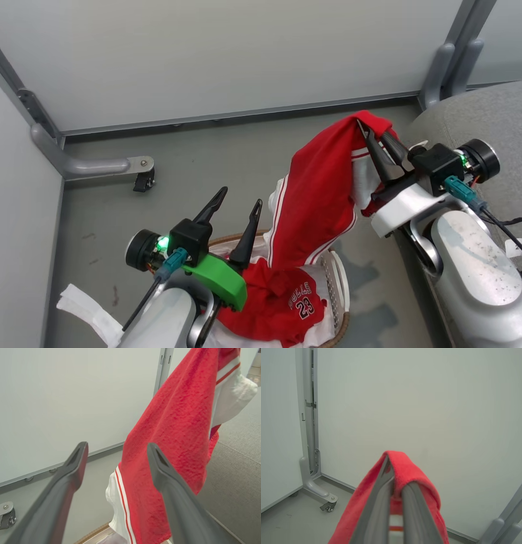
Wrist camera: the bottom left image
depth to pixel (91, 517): 55 cm
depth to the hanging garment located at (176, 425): 17 cm
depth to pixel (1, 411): 40 cm
